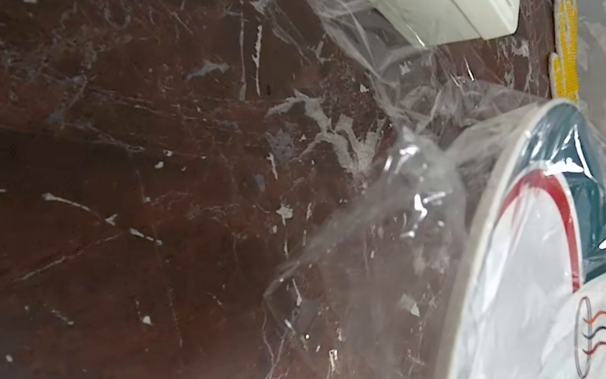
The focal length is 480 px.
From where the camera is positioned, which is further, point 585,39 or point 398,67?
point 585,39

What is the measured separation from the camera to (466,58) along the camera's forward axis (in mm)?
400

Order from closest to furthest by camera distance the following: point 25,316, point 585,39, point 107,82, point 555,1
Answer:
point 25,316 < point 107,82 < point 555,1 < point 585,39

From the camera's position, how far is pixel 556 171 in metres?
0.144

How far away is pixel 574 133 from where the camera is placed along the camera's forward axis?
141mm

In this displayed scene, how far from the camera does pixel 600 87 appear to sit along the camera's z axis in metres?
0.649

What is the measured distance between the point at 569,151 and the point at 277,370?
0.587 feet

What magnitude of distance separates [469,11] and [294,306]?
0.624 ft

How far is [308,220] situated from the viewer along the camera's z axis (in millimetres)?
272

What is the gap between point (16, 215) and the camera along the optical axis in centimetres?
18.5

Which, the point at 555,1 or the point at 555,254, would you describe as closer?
the point at 555,254

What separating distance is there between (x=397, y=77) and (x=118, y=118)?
0.613ft

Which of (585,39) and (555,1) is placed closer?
(555,1)

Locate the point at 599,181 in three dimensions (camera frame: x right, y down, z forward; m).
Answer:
(0.110, -0.003, 0.160)

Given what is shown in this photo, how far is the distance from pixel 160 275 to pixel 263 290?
53mm

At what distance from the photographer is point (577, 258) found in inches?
6.86

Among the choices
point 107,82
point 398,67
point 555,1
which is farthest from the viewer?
point 555,1

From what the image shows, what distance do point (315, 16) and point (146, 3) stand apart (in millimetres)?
96

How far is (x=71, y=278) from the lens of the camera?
0.195m

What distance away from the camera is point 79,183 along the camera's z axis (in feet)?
0.650

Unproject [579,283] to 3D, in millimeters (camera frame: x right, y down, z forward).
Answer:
(114, 36, 179)

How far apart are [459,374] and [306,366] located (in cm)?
20.6

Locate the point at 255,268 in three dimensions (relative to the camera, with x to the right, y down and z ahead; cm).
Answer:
(-2.1, 3.7, 24.8)
